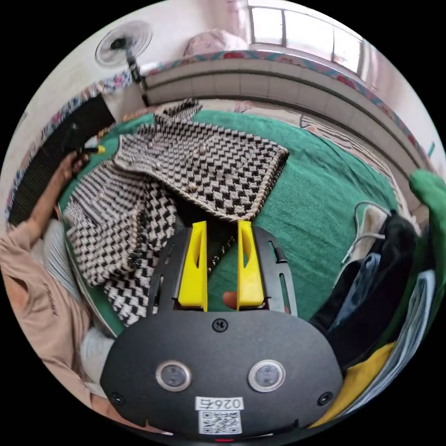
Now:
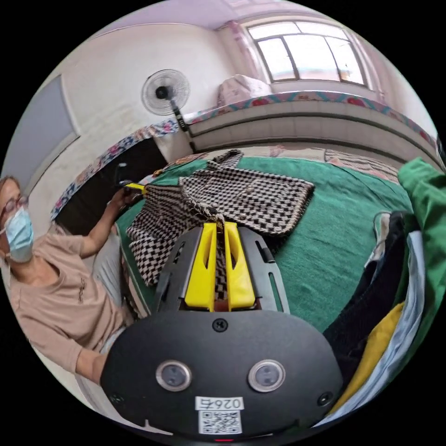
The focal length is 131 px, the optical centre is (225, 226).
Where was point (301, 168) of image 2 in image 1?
[272, 129]
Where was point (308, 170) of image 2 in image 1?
[281, 132]
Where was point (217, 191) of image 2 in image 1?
[162, 151]
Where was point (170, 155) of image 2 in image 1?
[119, 112]
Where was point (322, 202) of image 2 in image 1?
[296, 174]
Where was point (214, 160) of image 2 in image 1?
[164, 112]
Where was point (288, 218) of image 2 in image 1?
[254, 193]
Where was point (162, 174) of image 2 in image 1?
[107, 134]
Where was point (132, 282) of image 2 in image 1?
[79, 281]
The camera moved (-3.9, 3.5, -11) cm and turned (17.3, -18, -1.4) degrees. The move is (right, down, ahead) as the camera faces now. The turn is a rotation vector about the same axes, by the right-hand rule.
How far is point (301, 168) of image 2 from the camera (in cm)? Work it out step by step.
Same point in image 1: (272, 129)
Lens distortion: too large to triangulate
Estimated depth ≈ 52.1 cm
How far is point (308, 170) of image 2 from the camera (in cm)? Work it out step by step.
Same point in image 1: (281, 132)
Lens distortion: too large to triangulate
Estimated depth ≈ 50.0 cm
